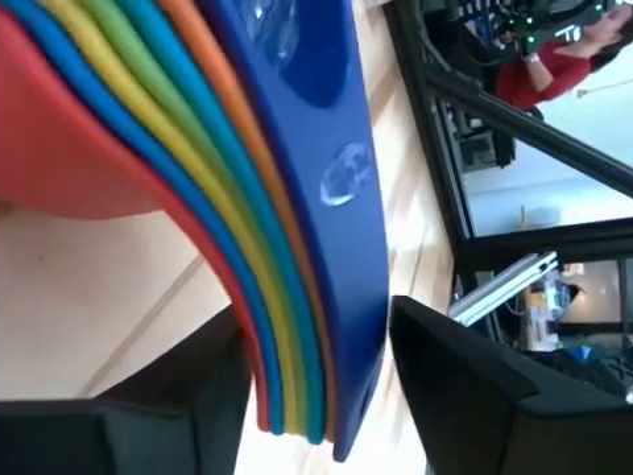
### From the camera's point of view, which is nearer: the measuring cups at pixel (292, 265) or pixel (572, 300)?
The measuring cups at pixel (292, 265), I think.

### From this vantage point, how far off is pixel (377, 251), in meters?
About 0.086 meters from the camera.

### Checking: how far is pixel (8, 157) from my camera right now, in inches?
It's roughly 2.7 inches from the lens.

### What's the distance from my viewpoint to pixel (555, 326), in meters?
3.148 meters.

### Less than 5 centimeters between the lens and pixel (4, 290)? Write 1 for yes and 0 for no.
0

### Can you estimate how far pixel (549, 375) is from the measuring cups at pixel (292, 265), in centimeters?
Just about 4.3 centimeters.

